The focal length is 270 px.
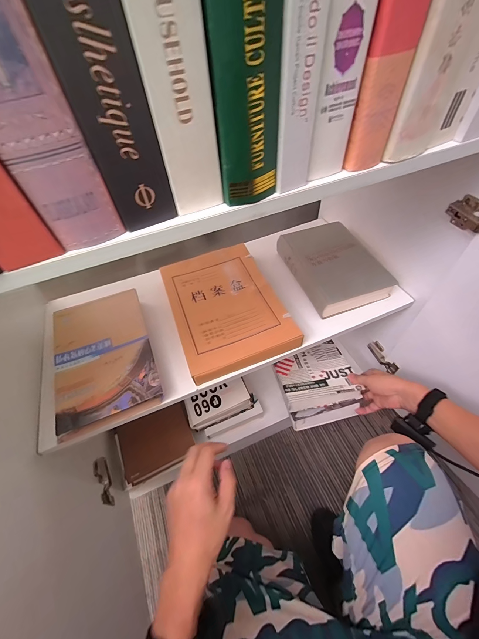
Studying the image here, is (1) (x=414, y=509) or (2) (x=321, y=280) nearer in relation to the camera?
(1) (x=414, y=509)

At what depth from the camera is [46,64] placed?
142 millimetres

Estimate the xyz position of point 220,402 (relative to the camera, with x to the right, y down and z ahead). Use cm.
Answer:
(-4.8, 21.0, 69.0)

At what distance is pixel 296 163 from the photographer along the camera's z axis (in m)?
0.232

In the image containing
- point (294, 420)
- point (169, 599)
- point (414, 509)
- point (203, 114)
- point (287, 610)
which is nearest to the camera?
point (203, 114)

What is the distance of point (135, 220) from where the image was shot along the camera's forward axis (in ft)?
0.717

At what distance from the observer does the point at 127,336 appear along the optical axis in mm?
532

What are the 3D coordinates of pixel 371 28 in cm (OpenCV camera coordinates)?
(9.1, -20.1, 18.8)

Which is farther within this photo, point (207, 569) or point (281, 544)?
point (281, 544)

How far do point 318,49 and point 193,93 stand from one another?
88 mm

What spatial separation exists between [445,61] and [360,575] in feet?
1.928

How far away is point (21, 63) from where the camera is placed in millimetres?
137

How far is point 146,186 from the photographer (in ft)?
0.670

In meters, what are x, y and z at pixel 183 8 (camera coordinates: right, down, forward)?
(-0.031, -0.170, 0.148)

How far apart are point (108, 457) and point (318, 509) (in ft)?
1.879

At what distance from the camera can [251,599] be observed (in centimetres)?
46.7

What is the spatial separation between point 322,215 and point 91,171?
71.9cm

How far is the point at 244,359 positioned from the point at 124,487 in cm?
50.1

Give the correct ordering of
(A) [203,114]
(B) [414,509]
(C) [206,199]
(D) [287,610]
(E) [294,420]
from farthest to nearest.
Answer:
(E) [294,420] → (D) [287,610] → (B) [414,509] → (C) [206,199] → (A) [203,114]

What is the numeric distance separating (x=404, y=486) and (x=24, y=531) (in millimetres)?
508

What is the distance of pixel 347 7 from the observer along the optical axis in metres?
0.172

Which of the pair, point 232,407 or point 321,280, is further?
point 232,407

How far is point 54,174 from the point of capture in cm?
17.3
